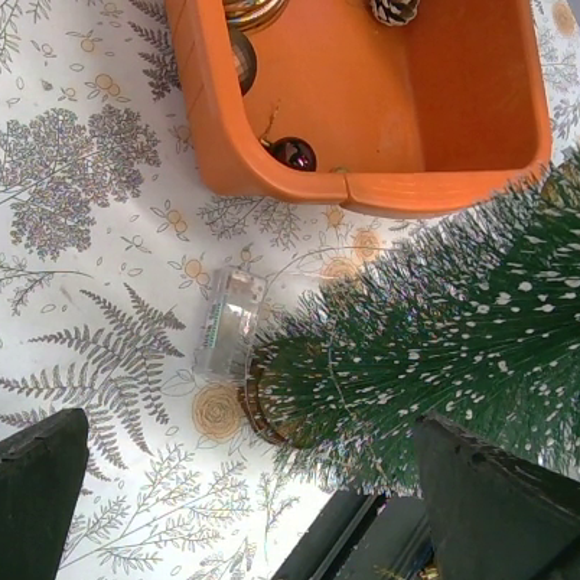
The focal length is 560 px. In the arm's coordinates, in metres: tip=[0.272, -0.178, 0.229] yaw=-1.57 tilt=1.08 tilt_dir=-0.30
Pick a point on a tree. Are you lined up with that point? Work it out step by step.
Tree: pixel (543, 318)
Where the gripper would land, going straight down: (75, 423)
Offset right in the image ≈ 0.063 m
Offset up in the image ≈ 0.028 m
Image right, in the arm's axes = (cos(yaw), sin(yaw)) = (cos(-1.57), sin(-1.57)) = (0.001, -1.000)
Image up, in the arm's axes = (-sin(yaw), cos(yaw)) = (1.000, 0.001)
Move = offset right × image right + offset up × image up = 0.063 × (0.001, -1.000) + 0.028 × (1.000, 0.001) = (0.028, -0.063) m
Target = tip + move = (0.272, -0.178) + (0.028, -0.063) = (0.300, -0.241) m
Distance to move = √(0.028² + (-0.063)²) = 0.069 m
Lined up (within 0.02 m)? 0.069 ≥ 0.02, so no
